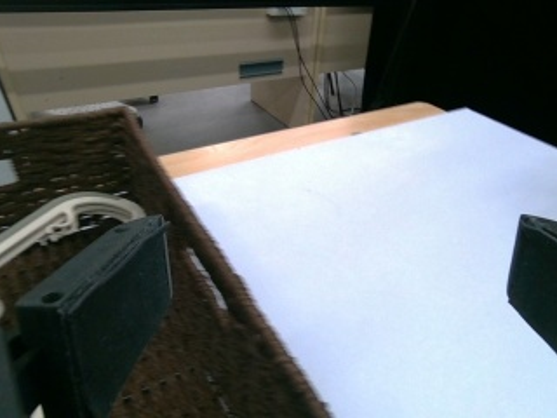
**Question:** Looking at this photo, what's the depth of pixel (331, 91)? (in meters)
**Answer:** I'd estimate 2.039 m.

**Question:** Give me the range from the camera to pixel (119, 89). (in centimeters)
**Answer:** Approximately 138.6 cm.

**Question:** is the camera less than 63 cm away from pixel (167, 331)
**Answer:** Yes.

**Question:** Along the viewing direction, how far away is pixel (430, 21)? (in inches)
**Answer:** 54.3 in from the camera.

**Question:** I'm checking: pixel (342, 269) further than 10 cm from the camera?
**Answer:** Yes.

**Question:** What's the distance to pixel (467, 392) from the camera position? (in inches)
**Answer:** About 10.1 in from the camera.

